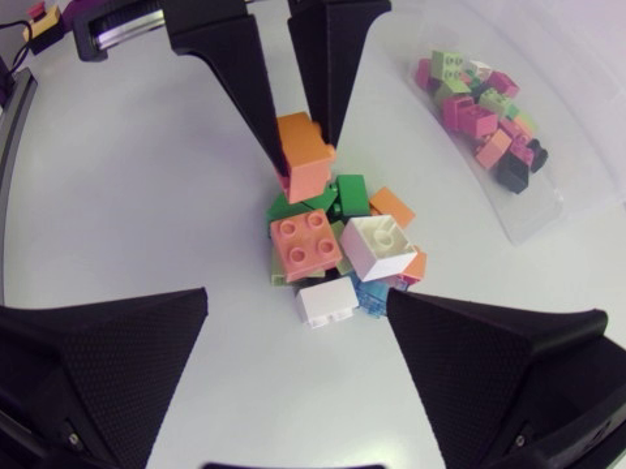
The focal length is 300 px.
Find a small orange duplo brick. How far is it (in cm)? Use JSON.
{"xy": [384, 202], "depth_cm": 20.0}
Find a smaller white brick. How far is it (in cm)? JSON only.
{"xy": [326, 300], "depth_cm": 16.9}
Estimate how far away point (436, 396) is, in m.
0.06
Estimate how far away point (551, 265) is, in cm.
22.8
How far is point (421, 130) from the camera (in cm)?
27.6
